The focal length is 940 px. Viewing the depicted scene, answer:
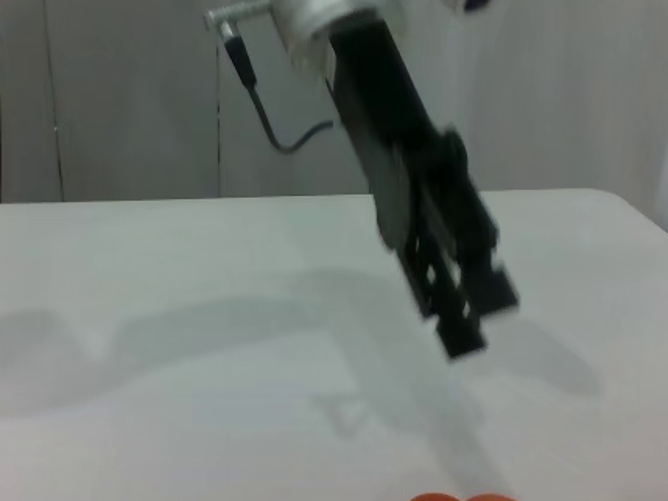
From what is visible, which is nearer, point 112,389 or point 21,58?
point 112,389

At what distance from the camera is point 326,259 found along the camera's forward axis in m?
0.753

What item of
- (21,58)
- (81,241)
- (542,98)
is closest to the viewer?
(81,241)

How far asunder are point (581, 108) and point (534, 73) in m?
0.160

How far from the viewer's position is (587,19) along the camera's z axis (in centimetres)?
117.3

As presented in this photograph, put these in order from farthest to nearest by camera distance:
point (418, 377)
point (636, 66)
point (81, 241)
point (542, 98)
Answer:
point (542, 98) → point (636, 66) → point (81, 241) → point (418, 377)

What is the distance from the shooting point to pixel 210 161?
2246 mm

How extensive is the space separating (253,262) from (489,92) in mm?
880

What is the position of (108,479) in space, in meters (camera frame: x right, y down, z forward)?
(-0.119, 0.122, 0.496)

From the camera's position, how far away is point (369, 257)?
76.2 cm

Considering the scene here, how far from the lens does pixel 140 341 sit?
621 mm

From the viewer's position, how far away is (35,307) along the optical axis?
2.132 feet

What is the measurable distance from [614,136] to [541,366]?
0.558 m

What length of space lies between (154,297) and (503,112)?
906mm

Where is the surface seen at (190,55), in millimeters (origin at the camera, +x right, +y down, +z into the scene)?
(-323, -440, 2121)

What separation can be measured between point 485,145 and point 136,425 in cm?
109.9

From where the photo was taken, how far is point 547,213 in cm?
87.1

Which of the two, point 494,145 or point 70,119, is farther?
point 70,119

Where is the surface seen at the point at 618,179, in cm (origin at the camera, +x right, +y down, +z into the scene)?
(32.7, -8.1, 110.3)

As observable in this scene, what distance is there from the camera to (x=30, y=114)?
2.086m

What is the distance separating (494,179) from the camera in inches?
58.78

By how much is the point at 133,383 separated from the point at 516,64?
99.0 cm
